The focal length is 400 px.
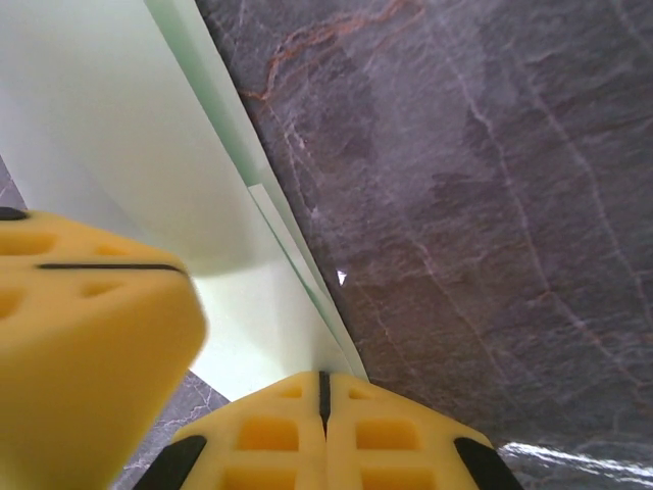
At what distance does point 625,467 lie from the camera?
0.219ft

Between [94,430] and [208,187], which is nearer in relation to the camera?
[94,430]

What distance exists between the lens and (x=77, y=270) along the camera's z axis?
0.064 m

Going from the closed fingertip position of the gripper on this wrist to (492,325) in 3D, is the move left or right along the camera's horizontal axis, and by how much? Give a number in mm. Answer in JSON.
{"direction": "right", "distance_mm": 28}

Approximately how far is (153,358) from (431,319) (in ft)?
0.158

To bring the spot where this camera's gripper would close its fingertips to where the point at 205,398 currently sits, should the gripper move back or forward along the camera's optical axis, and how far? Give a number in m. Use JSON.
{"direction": "forward", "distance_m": 0.027}

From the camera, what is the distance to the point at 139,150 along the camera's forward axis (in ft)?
0.308

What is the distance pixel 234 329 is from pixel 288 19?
71 mm

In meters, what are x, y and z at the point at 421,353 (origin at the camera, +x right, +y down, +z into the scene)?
(0.018, 0.022, 0.078)

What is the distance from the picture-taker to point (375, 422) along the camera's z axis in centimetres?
7.0

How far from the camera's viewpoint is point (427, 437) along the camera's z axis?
0.064 meters

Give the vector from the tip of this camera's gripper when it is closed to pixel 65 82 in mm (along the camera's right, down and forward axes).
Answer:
(-66, -75, 4)

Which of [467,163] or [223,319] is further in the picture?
[223,319]

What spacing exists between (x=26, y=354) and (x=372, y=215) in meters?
0.053

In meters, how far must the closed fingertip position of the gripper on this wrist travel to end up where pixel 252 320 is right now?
0.025

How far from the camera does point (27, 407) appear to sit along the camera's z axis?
1.85 inches

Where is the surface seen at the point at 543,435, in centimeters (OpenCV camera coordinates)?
(3.9, 3.5, 7.2)

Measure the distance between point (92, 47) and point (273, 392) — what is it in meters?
0.086

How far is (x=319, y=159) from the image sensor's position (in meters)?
0.073

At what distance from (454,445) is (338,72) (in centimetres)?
6.2

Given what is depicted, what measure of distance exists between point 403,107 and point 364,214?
20 mm

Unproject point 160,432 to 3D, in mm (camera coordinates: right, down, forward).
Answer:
(-61, 69, 142)

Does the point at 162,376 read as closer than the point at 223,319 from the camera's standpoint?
Yes

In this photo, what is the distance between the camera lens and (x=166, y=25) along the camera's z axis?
0.077m

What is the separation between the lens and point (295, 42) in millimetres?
67
